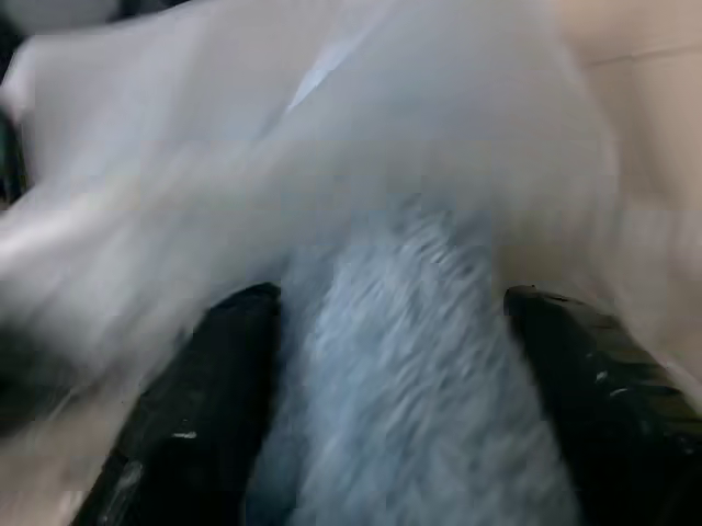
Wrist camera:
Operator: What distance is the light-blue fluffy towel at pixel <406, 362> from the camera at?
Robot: 6.4 centimeters
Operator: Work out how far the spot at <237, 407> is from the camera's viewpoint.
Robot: 6.4 centimeters
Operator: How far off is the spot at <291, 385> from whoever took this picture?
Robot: 7.4 centimeters
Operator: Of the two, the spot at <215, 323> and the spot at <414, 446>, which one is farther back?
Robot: the spot at <215, 323>
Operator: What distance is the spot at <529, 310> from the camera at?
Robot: 7.7 centimeters
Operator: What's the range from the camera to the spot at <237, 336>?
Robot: 7.4 centimeters
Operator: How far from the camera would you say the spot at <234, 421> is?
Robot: 6.2 centimeters
